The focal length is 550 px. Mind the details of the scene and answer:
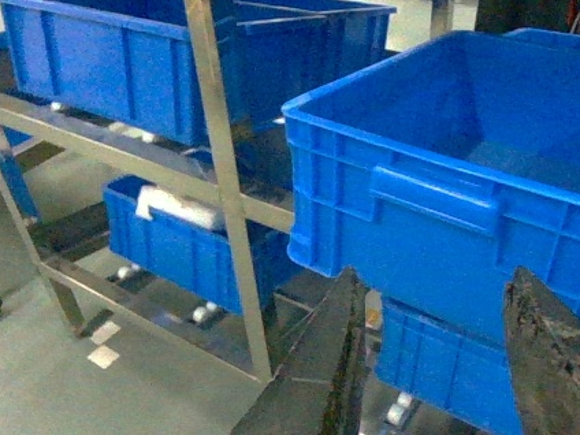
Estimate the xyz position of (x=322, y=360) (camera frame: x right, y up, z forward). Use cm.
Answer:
(0.5, -2.0, 7.6)

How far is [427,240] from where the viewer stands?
1.501 feet

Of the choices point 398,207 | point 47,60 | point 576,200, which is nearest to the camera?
point 576,200

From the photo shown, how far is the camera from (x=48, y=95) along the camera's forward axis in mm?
991

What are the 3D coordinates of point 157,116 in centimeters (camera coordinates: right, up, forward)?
(-19.6, 15.2, 84.5)

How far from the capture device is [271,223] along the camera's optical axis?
720 mm

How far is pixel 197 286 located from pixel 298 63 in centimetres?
49.6

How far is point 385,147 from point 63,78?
70.8 centimetres

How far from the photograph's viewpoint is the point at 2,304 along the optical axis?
156.3 centimetres

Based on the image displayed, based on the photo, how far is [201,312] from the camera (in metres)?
1.132

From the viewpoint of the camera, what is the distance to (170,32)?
752 mm

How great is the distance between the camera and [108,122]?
0.953 metres

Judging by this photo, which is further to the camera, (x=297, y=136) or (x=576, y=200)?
(x=297, y=136)

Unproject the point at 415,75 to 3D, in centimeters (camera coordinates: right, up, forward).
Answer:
(16.1, 18.2, 68.6)

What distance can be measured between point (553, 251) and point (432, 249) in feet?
0.337

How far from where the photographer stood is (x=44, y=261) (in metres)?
1.278

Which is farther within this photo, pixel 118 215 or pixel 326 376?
pixel 118 215

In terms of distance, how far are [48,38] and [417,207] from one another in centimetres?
76.0

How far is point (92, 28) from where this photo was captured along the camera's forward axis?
85.0cm

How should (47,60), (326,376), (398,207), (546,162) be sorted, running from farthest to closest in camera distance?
(47,60) → (546,162) → (398,207) → (326,376)

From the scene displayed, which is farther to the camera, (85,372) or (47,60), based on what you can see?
(85,372)

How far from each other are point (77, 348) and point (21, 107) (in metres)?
0.666
